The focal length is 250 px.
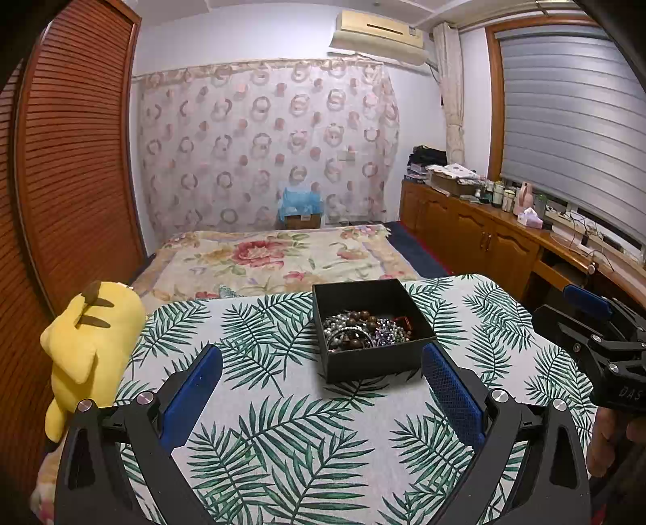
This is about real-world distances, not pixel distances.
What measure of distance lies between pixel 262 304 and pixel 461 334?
0.315 meters

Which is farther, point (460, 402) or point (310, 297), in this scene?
point (310, 297)

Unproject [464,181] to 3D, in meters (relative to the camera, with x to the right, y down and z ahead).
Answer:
(1.009, -0.663, 1.472)

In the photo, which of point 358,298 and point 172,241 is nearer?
point 358,298

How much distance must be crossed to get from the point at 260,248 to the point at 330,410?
3.636 feet

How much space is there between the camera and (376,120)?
185.8 cm

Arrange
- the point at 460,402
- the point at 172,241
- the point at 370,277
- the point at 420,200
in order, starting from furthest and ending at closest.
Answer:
the point at 420,200 → the point at 172,241 → the point at 370,277 → the point at 460,402

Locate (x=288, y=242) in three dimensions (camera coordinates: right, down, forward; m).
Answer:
(-0.183, -0.172, 1.316)

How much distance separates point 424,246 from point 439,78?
1.930m

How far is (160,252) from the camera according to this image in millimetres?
1137

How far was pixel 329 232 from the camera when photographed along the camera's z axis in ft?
4.777

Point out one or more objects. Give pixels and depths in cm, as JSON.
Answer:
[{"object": "box", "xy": [372, 366], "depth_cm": 25.7}, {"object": "jewelry", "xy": [365, 330], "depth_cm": 30.4}, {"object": "table", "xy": [283, 424], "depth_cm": 21.8}]

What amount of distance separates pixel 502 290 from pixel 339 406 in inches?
16.69

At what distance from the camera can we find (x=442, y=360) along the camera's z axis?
9.1 cm

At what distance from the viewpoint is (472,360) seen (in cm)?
28.4

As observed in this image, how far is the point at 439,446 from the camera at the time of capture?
18.7 centimetres

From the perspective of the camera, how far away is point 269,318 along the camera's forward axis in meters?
0.362

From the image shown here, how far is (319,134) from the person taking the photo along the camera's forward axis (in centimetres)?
186.4
